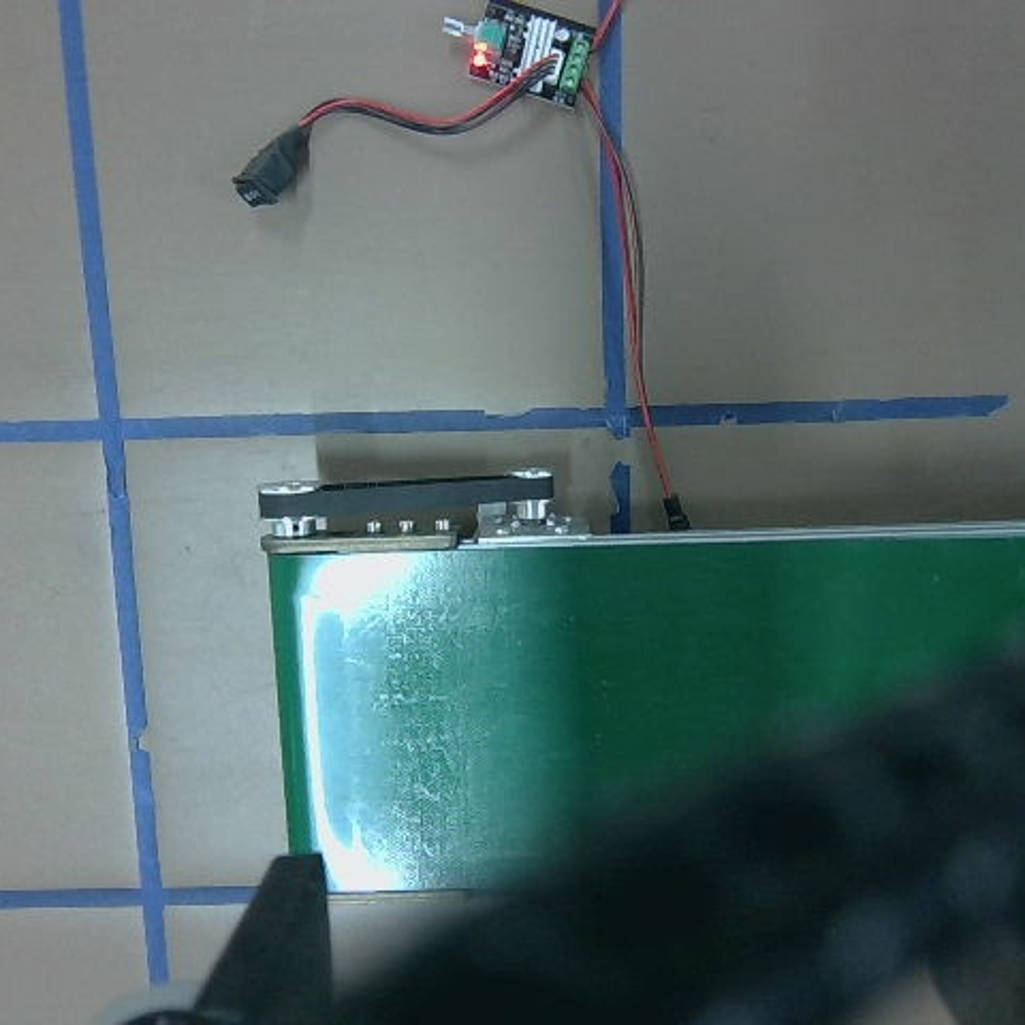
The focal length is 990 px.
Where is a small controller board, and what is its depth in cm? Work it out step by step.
Pixel: (517, 33)
Opposite edges: (472, 33), (586, 69)
Span in pixels = sqrt((586 - 472)**2 + (69 - 33)**2) = 120 px
Physical span ~ 5.3 cm
Depth = focal length * physical span / span in pixels = 990 * 5.3 / 120 = 43.7 cm
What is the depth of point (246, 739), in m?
0.497
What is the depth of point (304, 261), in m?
0.460
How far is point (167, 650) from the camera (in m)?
0.489
